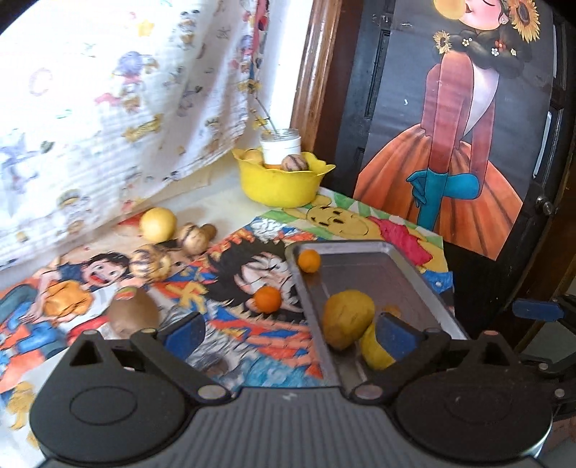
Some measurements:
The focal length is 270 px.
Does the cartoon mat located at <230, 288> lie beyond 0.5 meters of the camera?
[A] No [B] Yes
[A]

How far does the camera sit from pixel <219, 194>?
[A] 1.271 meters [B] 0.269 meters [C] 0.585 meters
[C]

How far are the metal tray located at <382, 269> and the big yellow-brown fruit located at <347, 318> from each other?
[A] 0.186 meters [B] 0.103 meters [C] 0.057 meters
[A]

